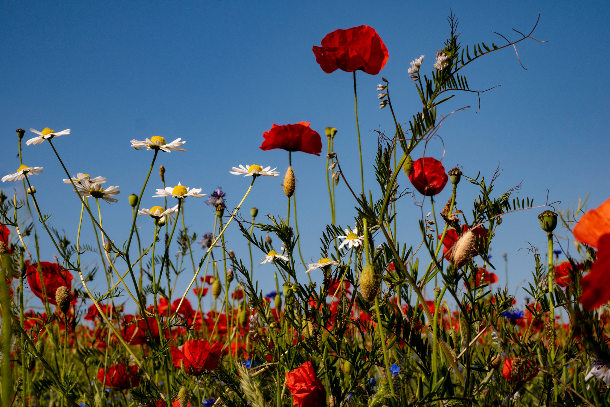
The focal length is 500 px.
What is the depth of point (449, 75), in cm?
29.3
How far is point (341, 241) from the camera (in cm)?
41.5
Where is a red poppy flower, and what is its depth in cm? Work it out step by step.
Position in the image: (352, 51)
Edges: (313, 52), (386, 50)
Span in pixels = √((386 - 313)² + (52 - 50)²) = 73 px
Real span ≈ 5.7 cm
Depth = focal length × real span / span in pixels = 500 × 5.7 / 73 = 39.0 cm
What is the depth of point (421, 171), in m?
0.36
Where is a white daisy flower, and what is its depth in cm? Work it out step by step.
Position in the image: (159, 144)
Edges: (131, 143), (183, 144)
Span in pixels = √((183 - 131)² + (144 - 143)²) = 52 px
Real span ≈ 4.5 cm
Depth = focal length × real span / span in pixels = 500 × 4.5 / 52 = 43.3 cm
